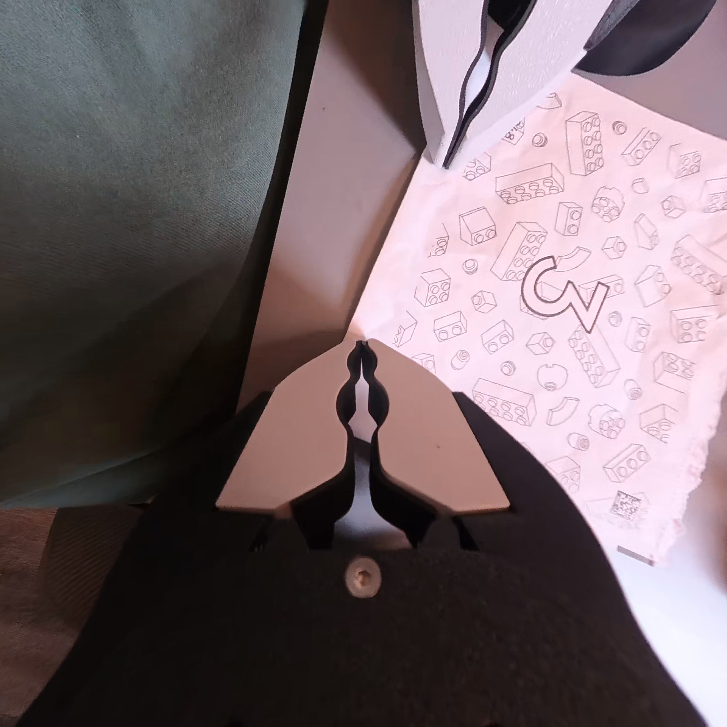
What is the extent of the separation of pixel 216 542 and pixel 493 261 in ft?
0.504

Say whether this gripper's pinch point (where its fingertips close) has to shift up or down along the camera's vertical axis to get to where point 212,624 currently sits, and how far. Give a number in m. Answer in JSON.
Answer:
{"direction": "down", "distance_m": 0.046}

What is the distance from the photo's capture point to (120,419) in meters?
0.137

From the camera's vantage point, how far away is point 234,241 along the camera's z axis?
0.440ft

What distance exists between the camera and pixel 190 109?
0.343 ft

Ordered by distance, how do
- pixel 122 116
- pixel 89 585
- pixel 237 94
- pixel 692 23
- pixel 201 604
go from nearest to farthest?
pixel 201 604, pixel 122 116, pixel 237 94, pixel 692 23, pixel 89 585

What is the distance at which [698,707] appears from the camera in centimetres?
15.0

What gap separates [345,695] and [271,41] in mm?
200

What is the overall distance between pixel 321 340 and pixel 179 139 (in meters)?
0.089

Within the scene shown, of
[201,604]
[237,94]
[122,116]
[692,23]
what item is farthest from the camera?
[692,23]

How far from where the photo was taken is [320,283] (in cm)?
14.7

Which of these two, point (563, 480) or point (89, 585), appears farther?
point (89, 585)

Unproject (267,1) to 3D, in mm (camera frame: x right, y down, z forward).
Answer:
(-39, -146, 123)

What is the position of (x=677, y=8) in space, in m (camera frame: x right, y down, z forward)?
(0.136, -0.154, 0.132)

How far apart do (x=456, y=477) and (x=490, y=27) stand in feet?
0.678

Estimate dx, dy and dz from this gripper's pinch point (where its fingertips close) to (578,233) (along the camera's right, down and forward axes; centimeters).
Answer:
(10.6, -5.5, 0.5)

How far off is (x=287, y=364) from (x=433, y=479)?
0.317ft

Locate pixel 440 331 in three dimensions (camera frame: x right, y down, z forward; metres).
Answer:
(0.037, -0.016, 0.148)

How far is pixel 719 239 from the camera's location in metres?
0.151

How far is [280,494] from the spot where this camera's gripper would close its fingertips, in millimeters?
88

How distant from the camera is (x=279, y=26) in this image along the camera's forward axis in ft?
0.427

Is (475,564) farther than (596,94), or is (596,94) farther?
(596,94)

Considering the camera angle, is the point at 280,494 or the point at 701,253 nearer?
the point at 280,494

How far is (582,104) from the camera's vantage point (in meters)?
0.149

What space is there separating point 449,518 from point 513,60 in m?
0.147

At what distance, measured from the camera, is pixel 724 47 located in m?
0.151

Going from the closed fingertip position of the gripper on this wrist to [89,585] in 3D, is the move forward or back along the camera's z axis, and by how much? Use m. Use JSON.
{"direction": "forward", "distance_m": 0.076}
